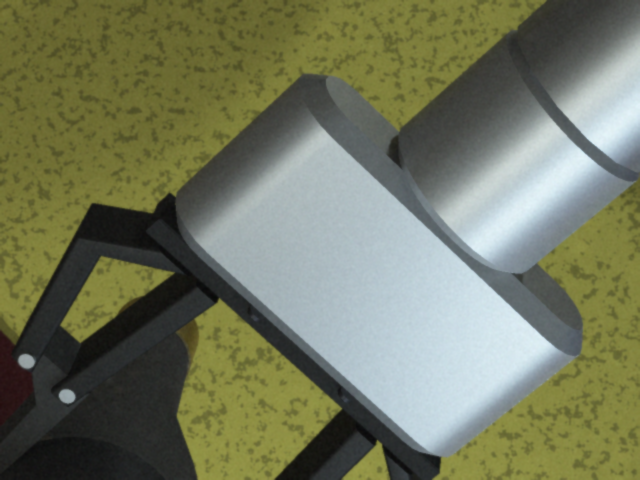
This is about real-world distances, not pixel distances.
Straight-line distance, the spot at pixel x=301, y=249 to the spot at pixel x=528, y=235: 60mm.
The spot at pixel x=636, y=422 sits 917mm from the camera.
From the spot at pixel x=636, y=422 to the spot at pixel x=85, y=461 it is 425mm.
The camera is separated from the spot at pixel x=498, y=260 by 498mm.
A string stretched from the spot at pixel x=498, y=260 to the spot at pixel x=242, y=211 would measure 67mm.
